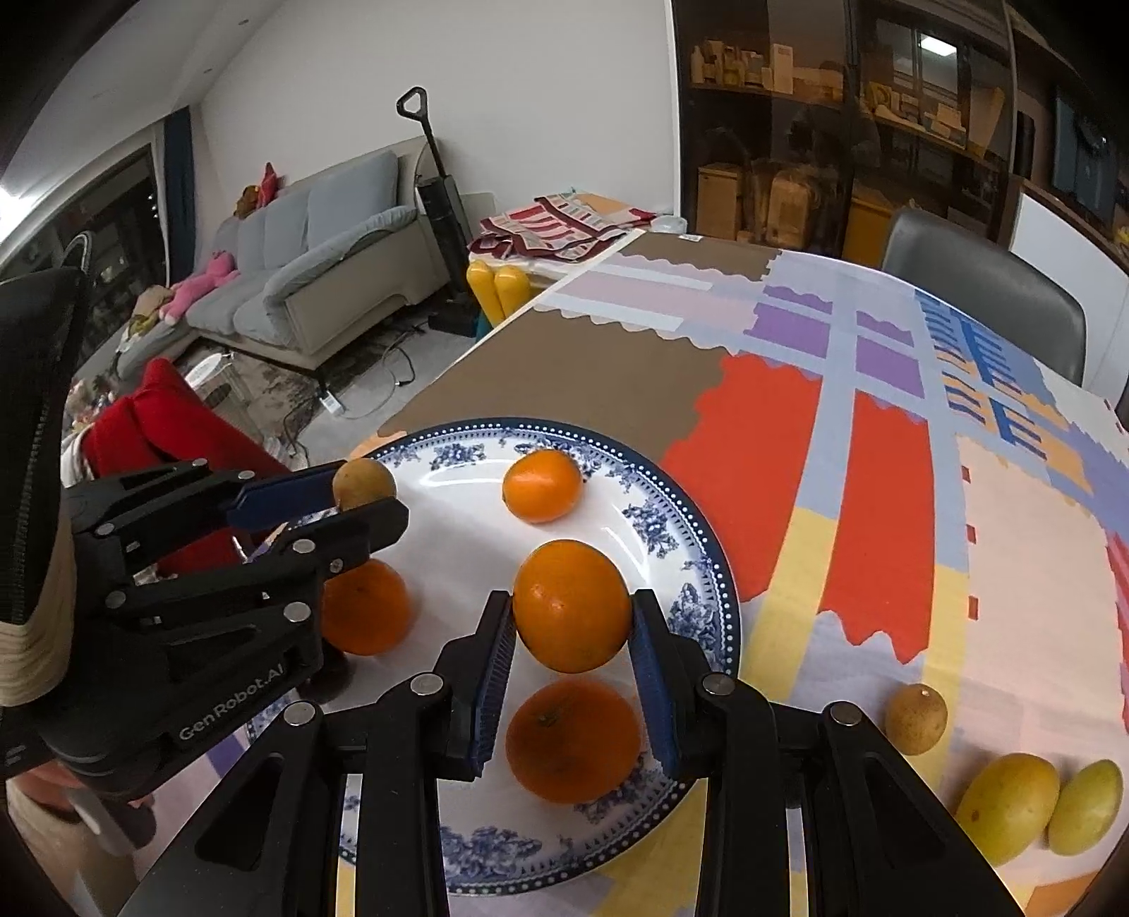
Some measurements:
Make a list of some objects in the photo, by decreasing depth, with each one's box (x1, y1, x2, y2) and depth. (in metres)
black vacuum cleaner: [397, 86, 480, 337], 1.372 m
gray sofa: [119, 138, 447, 379], 1.289 m
red patterned cloth: [469, 194, 656, 262], 1.130 m
brown cardboard box: [695, 163, 742, 240], 0.937 m
brown cardboard box: [843, 183, 893, 268], 0.690 m
blue and white plate: [327, 418, 741, 895], 0.193 m

